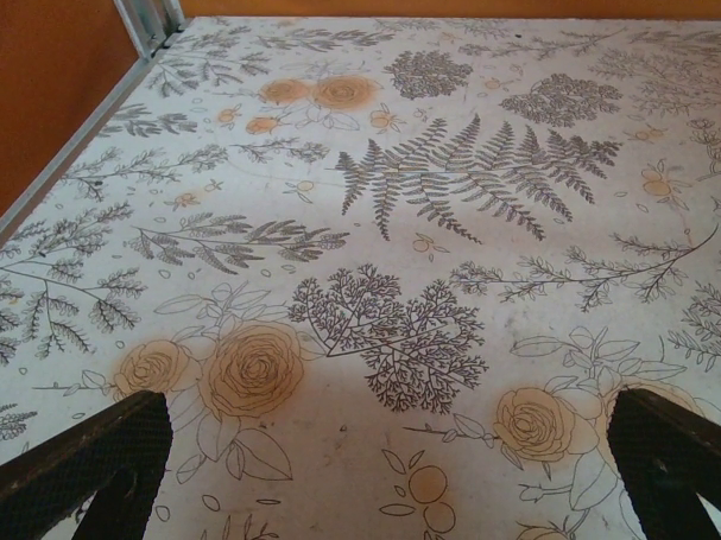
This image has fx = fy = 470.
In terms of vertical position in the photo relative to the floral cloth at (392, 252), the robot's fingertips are further down.
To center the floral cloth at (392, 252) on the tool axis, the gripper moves 0.2 cm to the right and 2.3 cm down.
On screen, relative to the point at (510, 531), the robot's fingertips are higher.
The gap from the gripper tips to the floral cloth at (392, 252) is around 12.4 cm.
